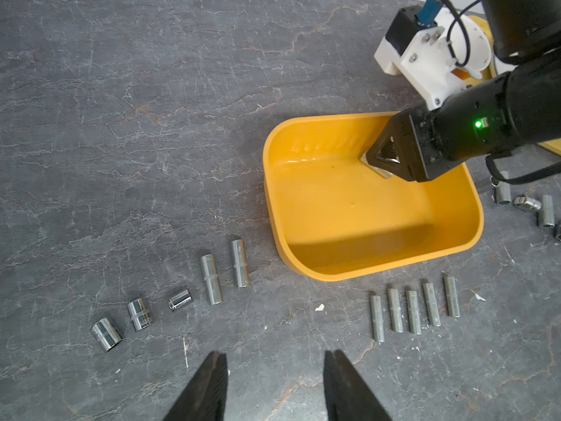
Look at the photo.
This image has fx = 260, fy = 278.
> Suppose the image is mirrored top-to-bottom; is the silver socket near (105, 332) then positioned higher in it than the thin socket near (207, 260)?
A: yes B: no
A
> Which would survive longer if the image were gradually cropped from the right: the thin socket near (207, 260) or the silver socket near (105, 332)?
A: the thin socket B: the silver socket
B
> Which arrow key, right or left, moves a cursor on this image from the thin socket near (207, 260) toward the silver socket near (105, 332)?
A: right B: left
B
